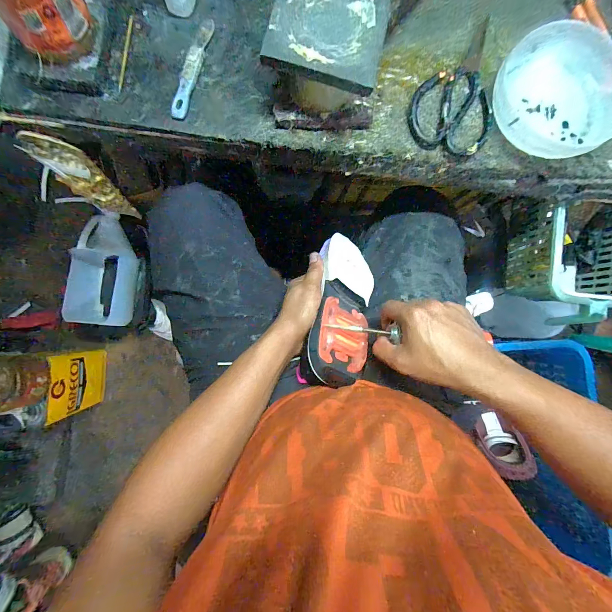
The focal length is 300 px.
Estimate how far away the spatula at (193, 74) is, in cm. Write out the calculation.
Edges: (208, 19), (175, 119)
True size across the line of sight ≈ 12.5 cm
Size in the image = √((208 - 175)² + (119 - 19)²) = 105 px
Distance from the camera = focal length · true size / size in the image = 300 · 12.5 / 105 = 35.7 cm
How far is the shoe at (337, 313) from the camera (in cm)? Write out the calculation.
Edges: (347, 237), (319, 384)
True size across the line of sight ≈ 20.7 cm
Size in the image = √((347 - 319)² + (384 - 237)²) = 150 px
Distance from the camera = focal length · true size / size in the image = 300 · 20.7 / 150 = 41.4 cm
